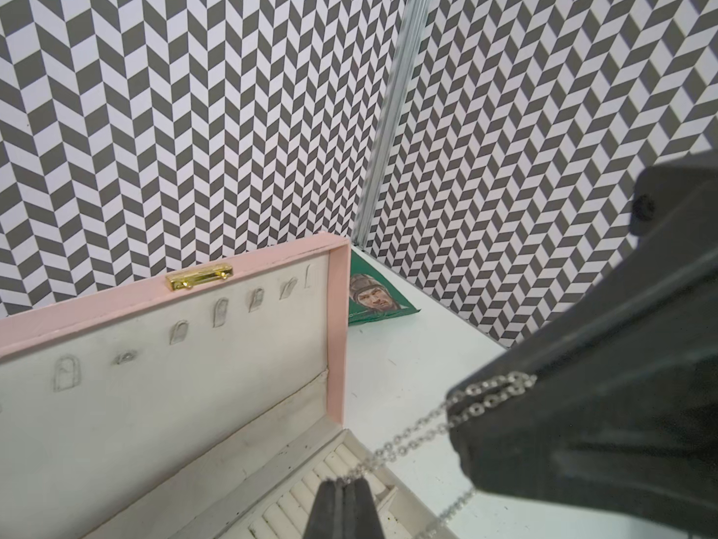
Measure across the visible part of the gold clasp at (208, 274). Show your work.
True size ≈ 3.6 cm
Endpoints: (169, 283), (232, 269)
Apparent size = √((232 - 169)² + (283 - 269)²) = 65 px
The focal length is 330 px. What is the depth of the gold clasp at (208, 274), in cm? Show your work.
Depth = focal length × true size / apparent size = 330 × 3.6 / 65 = 18.3 cm
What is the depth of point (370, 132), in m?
0.73
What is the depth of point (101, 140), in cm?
40.5
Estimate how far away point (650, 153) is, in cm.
46.0
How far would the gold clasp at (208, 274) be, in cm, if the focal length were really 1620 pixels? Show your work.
Depth = focal length × true size / apparent size = 1620 × 3.6 / 65 = 89.7 cm
